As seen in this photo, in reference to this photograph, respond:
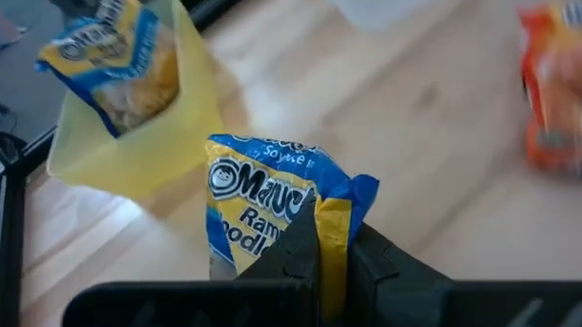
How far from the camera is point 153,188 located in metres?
0.274

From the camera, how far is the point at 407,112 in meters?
0.216

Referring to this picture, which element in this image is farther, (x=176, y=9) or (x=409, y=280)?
(x=176, y=9)

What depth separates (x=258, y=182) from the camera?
0.123m

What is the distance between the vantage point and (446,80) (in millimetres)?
217

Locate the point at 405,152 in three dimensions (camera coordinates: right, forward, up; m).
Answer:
(0.075, 0.202, 0.008)

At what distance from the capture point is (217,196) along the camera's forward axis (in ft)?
0.432

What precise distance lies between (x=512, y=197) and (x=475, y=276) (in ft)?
0.160

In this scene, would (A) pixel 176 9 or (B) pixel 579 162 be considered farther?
(A) pixel 176 9

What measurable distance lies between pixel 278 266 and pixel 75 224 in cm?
31.4

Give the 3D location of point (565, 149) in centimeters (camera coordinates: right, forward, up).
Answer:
(13.9, 15.2, 0.7)

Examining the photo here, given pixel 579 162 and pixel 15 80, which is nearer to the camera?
pixel 579 162

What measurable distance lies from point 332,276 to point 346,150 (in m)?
0.150

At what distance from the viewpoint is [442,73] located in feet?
0.724

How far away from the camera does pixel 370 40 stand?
0.265 metres

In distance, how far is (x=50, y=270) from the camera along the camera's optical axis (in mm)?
281

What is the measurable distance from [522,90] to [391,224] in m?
0.121

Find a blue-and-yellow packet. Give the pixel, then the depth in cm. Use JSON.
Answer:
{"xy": [264, 213], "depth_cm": 11.9}
